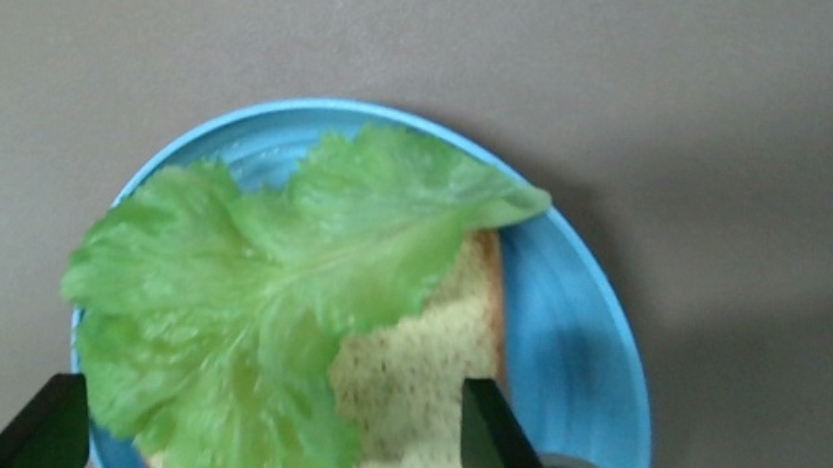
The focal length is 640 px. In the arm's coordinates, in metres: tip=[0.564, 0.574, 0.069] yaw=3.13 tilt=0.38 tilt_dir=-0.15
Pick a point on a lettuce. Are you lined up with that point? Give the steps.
Lettuce: at (217, 293)
Where the gripper would land: (317, 358)
Error right in the picture ≈ -0.037 m
Error up in the picture ≈ 0.014 m
Picture right, in the arm's axes = (cos(yaw), sin(yaw)) = (cos(3.13), sin(3.13)) = (-1.000, 0.012)
Picture up, in the arm's axes = (-sin(yaw), cos(yaw)) = (-0.012, -1.000)
Move = error right * picture right + error up * picture up = -0.037 * (-1.000, 0.012) + 0.014 * (-0.012, -1.000) = (0.037, -0.014) m
New position = tip + move = (0.564, 0.574) + (0.037, -0.014) = (0.601, 0.560) m
Length of the move = sqrt(0.037^2 + (-0.014)^2) = 0.040 m
Lined up (within 0.02 m)? 0.040 >= 0.02, so no
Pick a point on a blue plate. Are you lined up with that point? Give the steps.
Blue plate: at (580, 404)
Where the gripper would land: (317, 358)
Error right in the picture ≈ 0.073 m
Error up in the picture ≈ -0.018 m
Picture right, in the arm's axes = (cos(yaw), sin(yaw)) = (cos(3.13), sin(3.13)) = (-1.000, 0.012)
Picture up, in the arm's axes = (-sin(yaw), cos(yaw)) = (-0.012, -1.000)
Move = error right * picture right + error up * picture up = 0.073 * (-1.000, 0.012) + (-0.018) * (-0.012, -1.000) = (-0.073, 0.019) m
New position = tip + move = (0.564, 0.574) + (-0.073, 0.019) = (0.491, 0.593) m
Length of the move = sqrt((-0.073)^2 + 0.019^2) = 0.075 m
Lined up (within 0.02 m)? 0.075 >= 0.02, so no
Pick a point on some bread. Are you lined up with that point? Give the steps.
Bread: at (397, 376)
Where the gripper would land: (317, 358)
Error right in the picture ≈ 0.018 m
Error up in the picture ≈ -0.013 m
Picture right, in the arm's axes = (cos(yaw), sin(yaw)) = (cos(3.13), sin(3.13)) = (-1.000, 0.012)
Picture up, in the arm's axes = (-sin(yaw), cos(yaw)) = (-0.012, -1.000)
Move = error right * picture right + error up * picture up = 0.018 * (-1.000, 0.012) + (-0.013) * (-0.012, -1.000) = (-0.018, 0.013) m
New position = tip + move = (0.564, 0.574) + (-0.018, 0.013) = (0.546, 0.587) m
Length of the move = sqrt((-0.018)^2 + 0.013^2) = 0.022 m
Lined up (within 0.02 m)? 0.022 >= 0.02, so no
